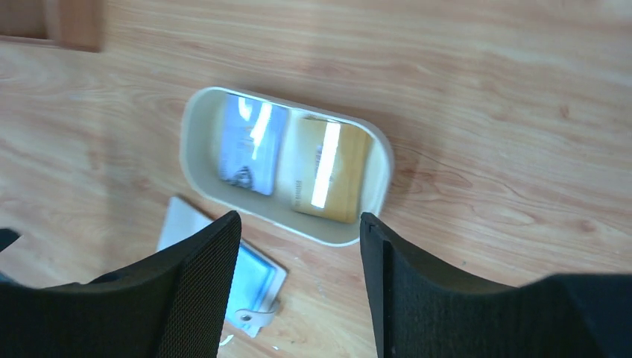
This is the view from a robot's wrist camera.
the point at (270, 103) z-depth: 28.2 cm.
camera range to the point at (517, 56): 22.1 cm.
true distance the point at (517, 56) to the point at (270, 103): 19.1 cm.
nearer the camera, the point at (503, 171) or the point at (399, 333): The point at (399, 333).
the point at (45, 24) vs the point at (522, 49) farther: The point at (45, 24).
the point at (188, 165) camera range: 31.4 cm.
